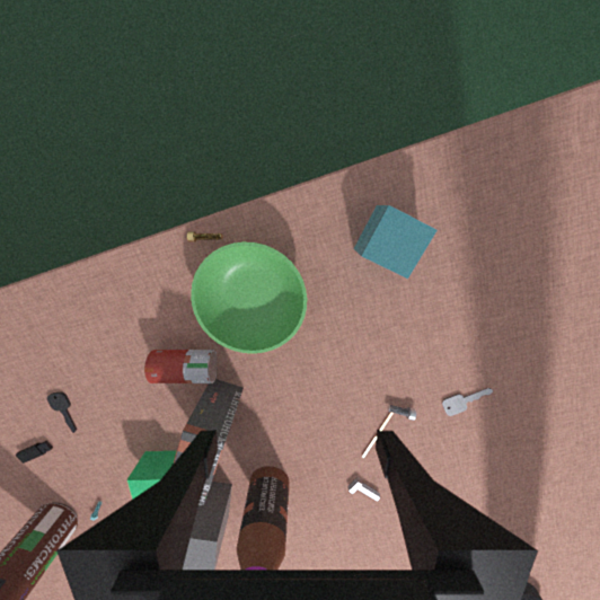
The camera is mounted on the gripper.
[request] Would you say the battery at (x=181, y=367) is behind the block at (x=394, y=240), depth-wise, from the camera's view?
[reply] Yes
[request] How far are the spot at (x=451, y=488) and the spot at (x=153, y=215) from each other?
[reply] Around 104.8 cm
[request] Depth-wise, the bolt at (x=195, y=236) or the spot at (x=451, y=488): which comes first?
[reply] The bolt at (x=195, y=236)
[request] depth check: the spot at (x=495, y=355) beyond the box at (x=211, y=417)?
[reply] Yes
